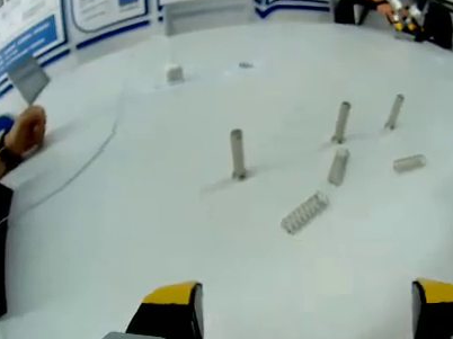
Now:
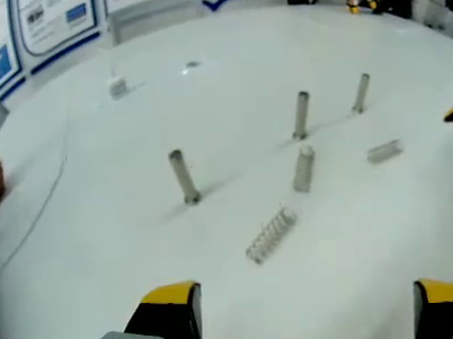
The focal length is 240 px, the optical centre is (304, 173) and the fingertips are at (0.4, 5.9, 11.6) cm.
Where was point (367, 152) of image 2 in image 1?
[394, 162]
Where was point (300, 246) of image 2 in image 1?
[328, 226]
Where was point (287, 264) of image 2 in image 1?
[315, 238]
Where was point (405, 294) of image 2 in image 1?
[407, 293]
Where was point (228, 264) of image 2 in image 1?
[264, 231]
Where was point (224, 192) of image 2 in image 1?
[268, 175]
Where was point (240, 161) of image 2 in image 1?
[285, 152]
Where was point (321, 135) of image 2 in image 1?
[356, 142]
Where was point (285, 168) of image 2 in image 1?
[322, 164]
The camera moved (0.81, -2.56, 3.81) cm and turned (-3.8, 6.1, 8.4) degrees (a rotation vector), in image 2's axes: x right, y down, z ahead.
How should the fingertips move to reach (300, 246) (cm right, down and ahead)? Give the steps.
Match in image 1: (328, 226)
Lens distortion: small
With the camera's turn undone = (328, 226) rotated by (3.8, -6.1, -8.4) degrees = (309, 207)
Disparity in y = 207 - 246 = -39 px
Pixels from centre = 207 - 173 = 34 px
Depth = (focal length · move down - pixels from centre · move ahead) / disparity = (240 · (-2.56) - 34 · 3.81) / (-39) = (-614.4 - 129.54) / (-39) = -743.94 / (-39) = 19.1 cm
Right of the camera ≈ -0.3 cm
Down from the camera ≈ 6.0 cm
Offset = (right, down, depth) - fingertips = (-0.3, 6.0, 19.1) - (0.4, 5.9, 11.6) = (-0.7, 0.1, 7.5) cm
If I closed now, would that point be between the fingertips? no
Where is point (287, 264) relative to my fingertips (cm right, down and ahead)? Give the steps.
Match in image 1: (315, 238)
Lens distortion: too large to triangulate
Depth by eye ≈ 17.6 cm
Right of the camera ≈ -1.2 cm
Down from the camera ≈ 7.0 cm
Offset = (right, down, depth) - fingertips = (-1.2, 7.0, 17.6) - (0.4, 5.9, 11.6) = (-1.6, 1.1, 6.0) cm
If I closed now, would that point be between the fingertips? no
